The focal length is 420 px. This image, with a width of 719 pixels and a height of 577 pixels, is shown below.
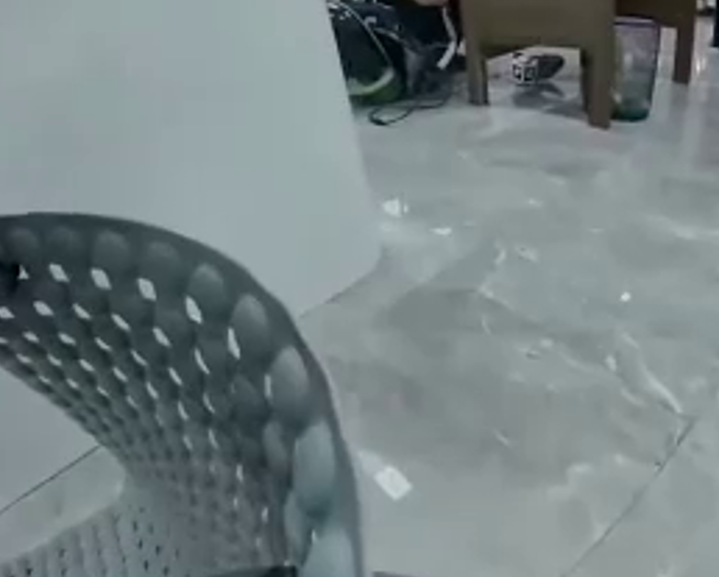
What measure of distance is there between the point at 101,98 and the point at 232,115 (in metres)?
0.151

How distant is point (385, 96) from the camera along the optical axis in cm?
142.4

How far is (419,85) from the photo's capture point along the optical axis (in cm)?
145.2

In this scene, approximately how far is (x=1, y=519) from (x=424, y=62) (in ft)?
5.560

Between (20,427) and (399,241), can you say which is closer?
(20,427)

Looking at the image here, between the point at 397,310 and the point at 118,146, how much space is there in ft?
1.401

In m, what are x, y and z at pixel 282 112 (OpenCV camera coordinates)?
(-0.093, -0.225, 0.521)

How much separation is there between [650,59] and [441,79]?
68.5 cm

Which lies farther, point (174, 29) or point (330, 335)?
point (330, 335)

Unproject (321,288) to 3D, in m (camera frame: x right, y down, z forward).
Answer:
(-0.059, -0.001, 0.666)

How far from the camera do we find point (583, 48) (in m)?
0.995

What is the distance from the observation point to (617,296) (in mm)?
568

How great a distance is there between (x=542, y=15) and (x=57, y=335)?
1.299m

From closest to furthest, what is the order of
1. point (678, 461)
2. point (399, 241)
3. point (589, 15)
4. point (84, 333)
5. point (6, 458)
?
1. point (84, 333)
2. point (678, 461)
3. point (6, 458)
4. point (399, 241)
5. point (589, 15)

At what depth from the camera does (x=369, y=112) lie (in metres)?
1.469

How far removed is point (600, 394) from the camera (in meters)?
0.448

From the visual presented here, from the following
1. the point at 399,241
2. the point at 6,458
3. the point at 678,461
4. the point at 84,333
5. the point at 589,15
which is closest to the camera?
the point at 84,333

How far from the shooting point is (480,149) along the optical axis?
1.068 meters

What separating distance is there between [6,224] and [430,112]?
54.81 inches

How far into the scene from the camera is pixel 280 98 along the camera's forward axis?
51.1 cm

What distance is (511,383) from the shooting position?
0.485 m

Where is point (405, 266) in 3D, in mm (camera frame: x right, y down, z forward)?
(77, -38, 714)
